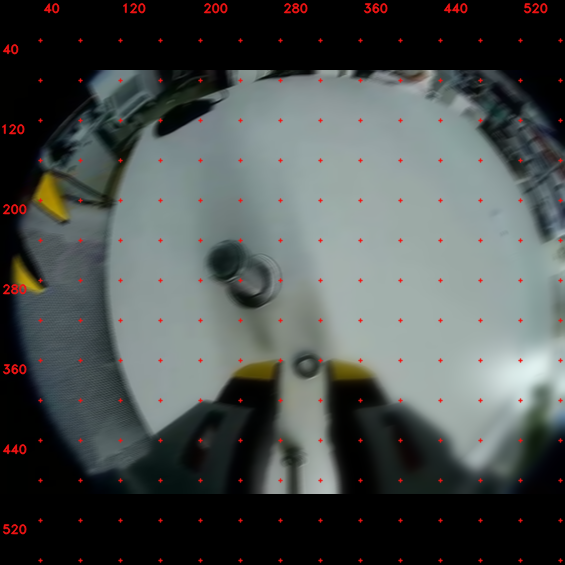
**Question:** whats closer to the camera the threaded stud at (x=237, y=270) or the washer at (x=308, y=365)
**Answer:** The threaded stud

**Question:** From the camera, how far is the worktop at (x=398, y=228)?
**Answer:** Roughly 15.1 cm

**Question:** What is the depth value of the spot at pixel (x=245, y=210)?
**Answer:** Roughly 15.0 cm

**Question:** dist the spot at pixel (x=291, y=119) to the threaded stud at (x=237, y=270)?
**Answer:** Roughly 23.5 cm

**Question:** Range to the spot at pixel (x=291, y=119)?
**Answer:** Roughly 17.9 cm

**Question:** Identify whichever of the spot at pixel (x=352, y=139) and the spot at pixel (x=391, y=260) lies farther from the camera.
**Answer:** The spot at pixel (x=352, y=139)

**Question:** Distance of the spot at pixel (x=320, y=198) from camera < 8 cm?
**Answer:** No

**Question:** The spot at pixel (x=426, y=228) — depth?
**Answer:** Roughly 15.3 cm

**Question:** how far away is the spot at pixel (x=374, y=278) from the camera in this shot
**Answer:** Roughly 14.2 cm

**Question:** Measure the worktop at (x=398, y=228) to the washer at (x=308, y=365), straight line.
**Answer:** Roughly 14.2 cm

